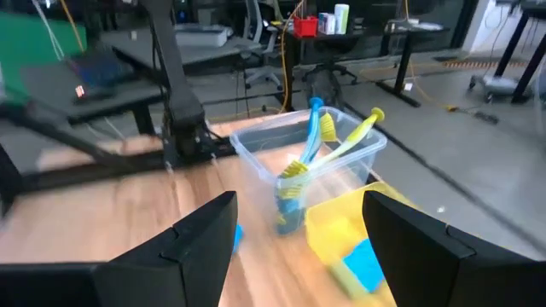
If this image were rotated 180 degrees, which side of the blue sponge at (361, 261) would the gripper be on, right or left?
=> right
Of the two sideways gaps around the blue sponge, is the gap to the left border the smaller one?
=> no
